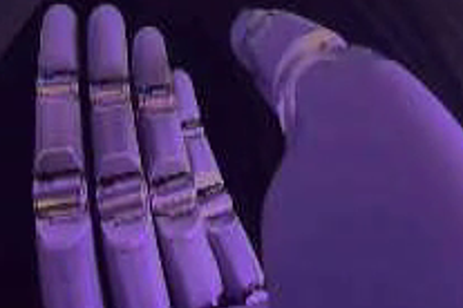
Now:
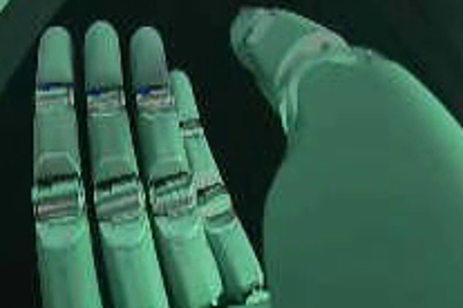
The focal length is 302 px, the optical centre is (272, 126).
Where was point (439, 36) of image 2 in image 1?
[427, 42]
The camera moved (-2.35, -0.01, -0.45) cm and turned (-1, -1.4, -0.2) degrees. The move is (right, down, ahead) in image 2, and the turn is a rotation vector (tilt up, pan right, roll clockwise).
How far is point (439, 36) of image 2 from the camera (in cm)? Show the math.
Same point in image 1: (427, 42)
Lens distortion: too large to triangulate
Depth ≈ 110.4 cm
